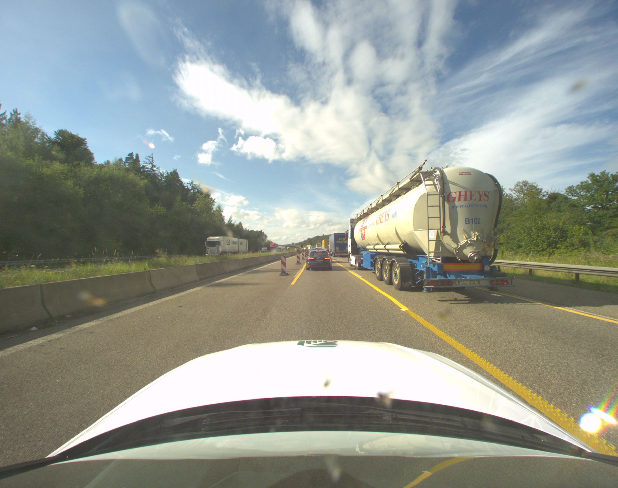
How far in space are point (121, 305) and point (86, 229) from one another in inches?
1318

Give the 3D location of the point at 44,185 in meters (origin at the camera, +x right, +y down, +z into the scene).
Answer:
(-26.20, -5.74, 25.15)

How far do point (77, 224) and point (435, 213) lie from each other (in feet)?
121

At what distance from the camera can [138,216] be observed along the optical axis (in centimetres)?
3599

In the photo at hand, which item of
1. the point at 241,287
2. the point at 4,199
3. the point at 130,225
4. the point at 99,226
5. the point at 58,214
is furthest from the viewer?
the point at 130,225

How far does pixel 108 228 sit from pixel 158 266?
2996cm

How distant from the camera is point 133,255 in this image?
1493 inches

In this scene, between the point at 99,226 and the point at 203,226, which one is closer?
the point at 99,226

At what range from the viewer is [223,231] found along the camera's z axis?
69214mm

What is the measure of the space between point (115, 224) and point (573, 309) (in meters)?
42.8

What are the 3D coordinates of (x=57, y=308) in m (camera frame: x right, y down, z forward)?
(-5.85, 1.49, 5.85)

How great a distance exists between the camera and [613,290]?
749cm

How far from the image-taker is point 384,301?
681 centimetres

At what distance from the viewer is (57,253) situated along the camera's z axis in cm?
2655

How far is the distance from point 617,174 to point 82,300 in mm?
101632

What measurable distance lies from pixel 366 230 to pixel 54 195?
3211 centimetres

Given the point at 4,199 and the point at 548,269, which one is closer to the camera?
the point at 548,269

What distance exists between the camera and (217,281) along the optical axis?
11960 millimetres

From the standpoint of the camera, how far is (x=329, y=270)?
17.3 m

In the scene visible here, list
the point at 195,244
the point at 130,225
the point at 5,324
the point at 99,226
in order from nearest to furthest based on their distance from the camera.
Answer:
the point at 5,324
the point at 99,226
the point at 130,225
the point at 195,244

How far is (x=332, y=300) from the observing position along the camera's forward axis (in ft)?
23.6

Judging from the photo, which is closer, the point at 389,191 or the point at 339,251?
the point at 389,191

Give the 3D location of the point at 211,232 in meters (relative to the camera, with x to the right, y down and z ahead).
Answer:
(-25.58, -2.91, 65.95)
